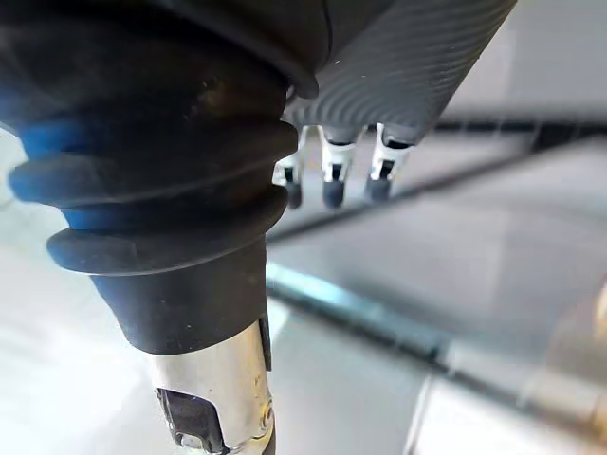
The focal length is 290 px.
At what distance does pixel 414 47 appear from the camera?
0.206ft

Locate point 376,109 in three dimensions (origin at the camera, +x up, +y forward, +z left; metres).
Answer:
(0.041, 0.090, -0.025)

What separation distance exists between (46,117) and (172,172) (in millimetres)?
19

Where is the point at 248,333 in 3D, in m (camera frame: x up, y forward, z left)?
(-0.026, 0.080, 0.013)

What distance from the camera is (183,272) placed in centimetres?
6.3

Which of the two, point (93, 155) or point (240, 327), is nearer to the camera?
point (93, 155)

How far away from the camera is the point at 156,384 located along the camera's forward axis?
0.078m

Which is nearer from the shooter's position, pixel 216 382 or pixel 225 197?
pixel 225 197

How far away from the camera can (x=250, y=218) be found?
0.062 metres

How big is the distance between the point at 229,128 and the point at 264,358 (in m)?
0.073

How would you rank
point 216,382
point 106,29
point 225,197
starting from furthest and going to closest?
point 216,382
point 225,197
point 106,29

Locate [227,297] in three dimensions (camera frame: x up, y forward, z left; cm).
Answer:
(-1.4, 7.0, 1.7)

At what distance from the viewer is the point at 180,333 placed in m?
0.070

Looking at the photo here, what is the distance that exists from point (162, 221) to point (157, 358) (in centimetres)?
4.1

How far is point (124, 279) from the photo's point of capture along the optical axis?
6.3 centimetres

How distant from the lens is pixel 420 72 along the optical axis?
0.236 ft

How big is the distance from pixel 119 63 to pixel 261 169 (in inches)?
1.22

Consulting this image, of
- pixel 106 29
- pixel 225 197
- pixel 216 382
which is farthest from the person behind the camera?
pixel 216 382

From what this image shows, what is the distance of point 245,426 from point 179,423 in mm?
20

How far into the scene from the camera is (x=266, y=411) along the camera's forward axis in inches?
3.82

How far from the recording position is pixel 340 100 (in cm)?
8.5
